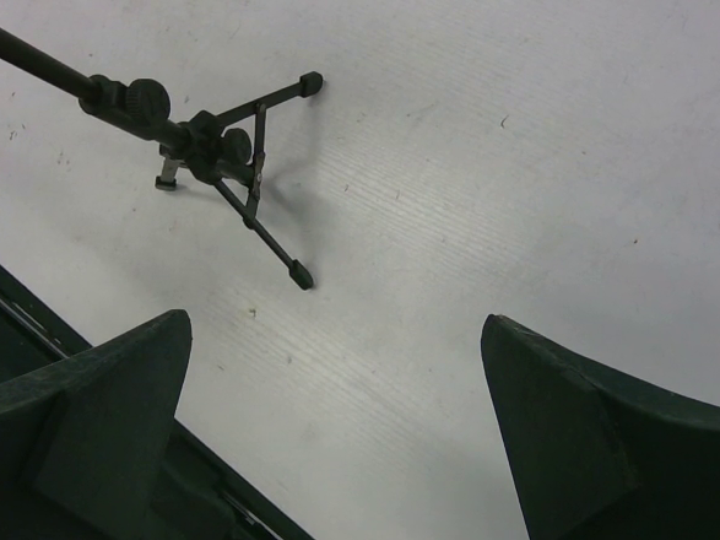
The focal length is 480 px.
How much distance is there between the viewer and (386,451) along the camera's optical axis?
328 millimetres

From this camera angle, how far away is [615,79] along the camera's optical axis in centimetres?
30.9

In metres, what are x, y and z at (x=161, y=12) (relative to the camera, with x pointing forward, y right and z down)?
(0.415, -0.176, -0.228)

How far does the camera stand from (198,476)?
36.9 cm

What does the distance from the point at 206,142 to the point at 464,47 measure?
0.19 m

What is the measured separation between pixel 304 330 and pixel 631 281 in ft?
0.71

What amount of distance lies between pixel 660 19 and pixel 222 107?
31.4 centimetres

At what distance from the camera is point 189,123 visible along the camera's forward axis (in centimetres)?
26.6

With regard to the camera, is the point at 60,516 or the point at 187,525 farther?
the point at 187,525

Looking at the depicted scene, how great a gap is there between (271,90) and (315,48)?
47 mm

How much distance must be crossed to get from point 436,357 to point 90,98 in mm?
246

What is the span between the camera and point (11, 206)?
1.462ft

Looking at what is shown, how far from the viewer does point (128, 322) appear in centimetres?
39.6

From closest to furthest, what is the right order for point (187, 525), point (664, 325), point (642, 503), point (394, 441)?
point (642, 503) < point (664, 325) < point (394, 441) < point (187, 525)

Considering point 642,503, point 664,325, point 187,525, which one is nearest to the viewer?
point 642,503

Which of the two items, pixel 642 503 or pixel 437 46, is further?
pixel 437 46

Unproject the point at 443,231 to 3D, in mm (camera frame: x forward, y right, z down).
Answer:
(331, 57, -26)

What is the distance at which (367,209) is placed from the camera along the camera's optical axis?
1.139 feet

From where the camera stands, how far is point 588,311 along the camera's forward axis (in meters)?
0.30

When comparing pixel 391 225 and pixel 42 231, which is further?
pixel 42 231

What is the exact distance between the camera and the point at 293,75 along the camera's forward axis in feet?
1.22

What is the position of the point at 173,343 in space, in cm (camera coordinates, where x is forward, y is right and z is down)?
(13.2, -5.2, 2.0)

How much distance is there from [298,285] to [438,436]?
0.468 ft
